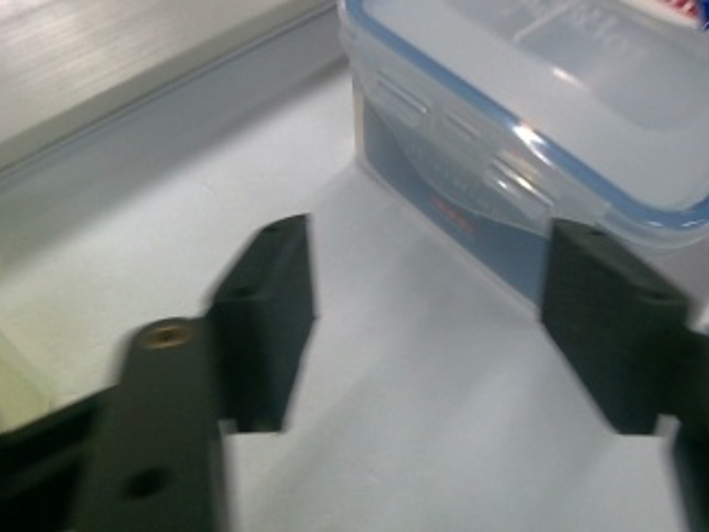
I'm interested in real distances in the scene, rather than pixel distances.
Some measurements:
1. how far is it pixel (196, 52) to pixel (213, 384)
It comes to 7.4 inches.
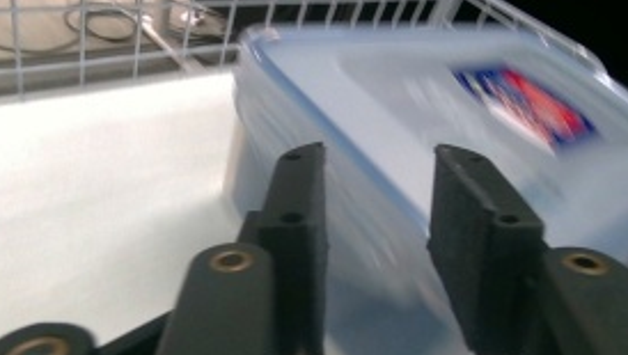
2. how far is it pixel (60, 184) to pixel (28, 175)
It comes to 1.1 inches.
